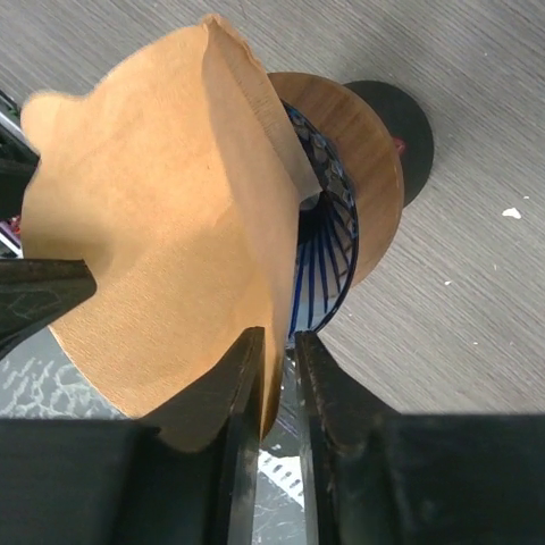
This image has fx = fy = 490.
so is the brown paper coffee filter left of the tool tip or what
Format: JSON
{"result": true}

What's the approach-axis offset to the brown paper coffee filter from the fingertips? In inches, please. Format: JSON
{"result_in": 0.6}

